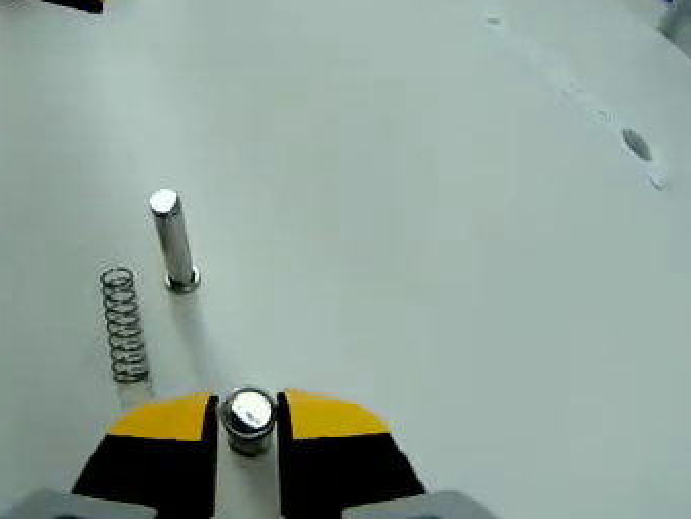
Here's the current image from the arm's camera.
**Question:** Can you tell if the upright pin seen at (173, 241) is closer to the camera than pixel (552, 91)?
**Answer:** Yes

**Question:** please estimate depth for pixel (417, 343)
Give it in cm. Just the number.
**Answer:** 19.8

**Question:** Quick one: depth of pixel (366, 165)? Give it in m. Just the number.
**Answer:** 0.254

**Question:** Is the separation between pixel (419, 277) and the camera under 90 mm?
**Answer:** No

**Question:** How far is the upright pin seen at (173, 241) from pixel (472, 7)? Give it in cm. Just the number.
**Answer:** 45.4

